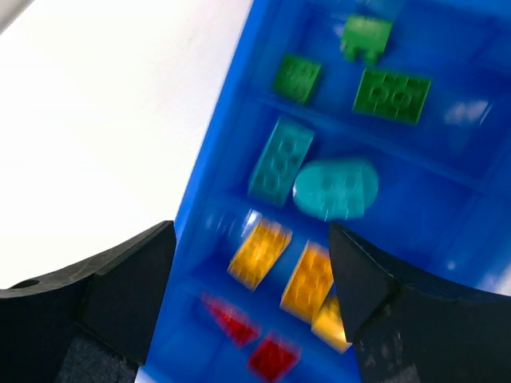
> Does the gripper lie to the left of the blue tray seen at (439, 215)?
yes
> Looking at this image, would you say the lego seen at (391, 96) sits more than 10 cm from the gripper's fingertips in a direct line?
yes
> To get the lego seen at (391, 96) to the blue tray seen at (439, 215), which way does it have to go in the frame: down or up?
down
